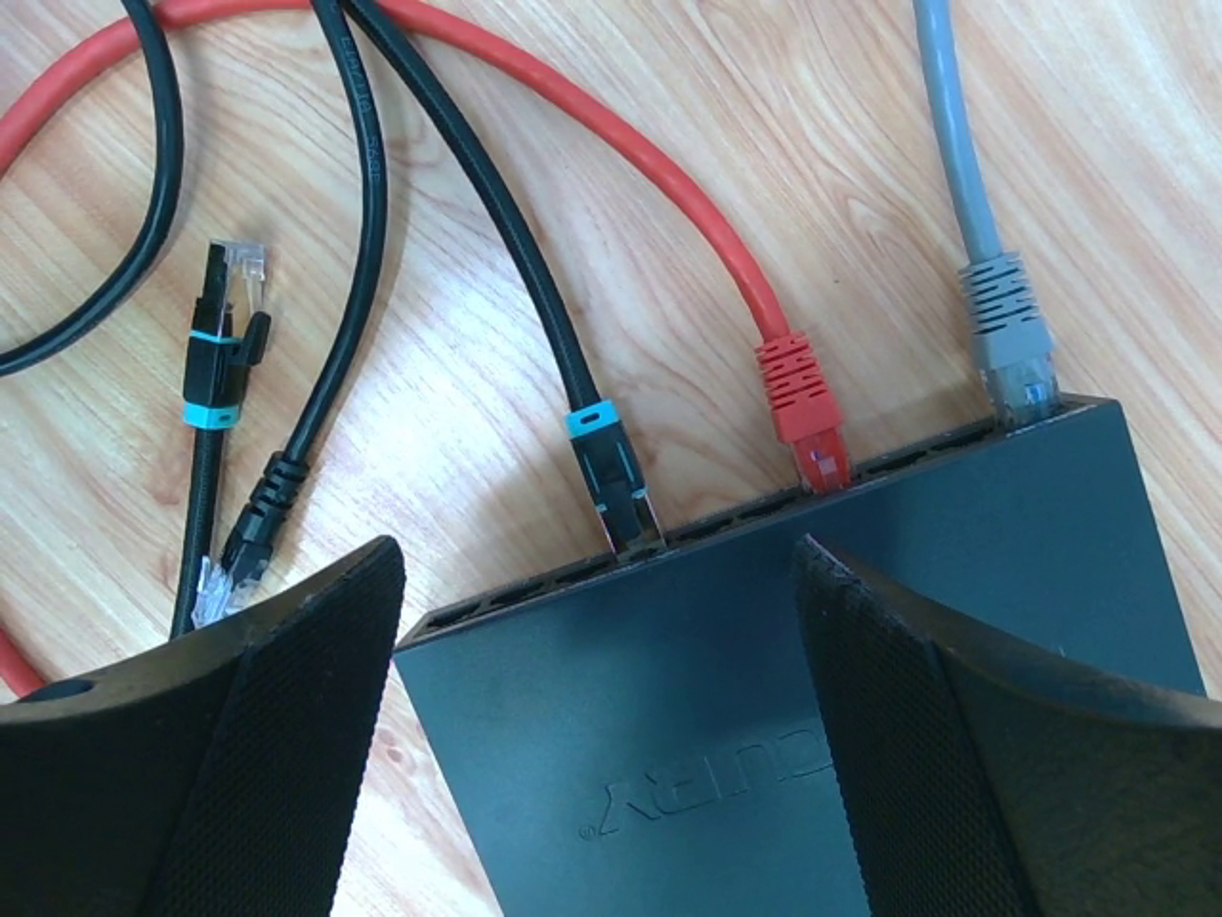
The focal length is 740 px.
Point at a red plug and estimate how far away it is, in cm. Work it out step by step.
Location: (808, 419)
Opposite edges: (784, 337), (828, 490)
Size in pixels = sqrt((828 - 784)**2 + (490 - 337)**2) = 159 px
True size ~ 3.3 cm
Distance from the camera = focal length * true size / size in pixels = 740 * 3.3 / 159 = 15.4 cm
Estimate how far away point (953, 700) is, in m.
0.082
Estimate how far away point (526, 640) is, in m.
0.158
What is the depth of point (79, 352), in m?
0.181
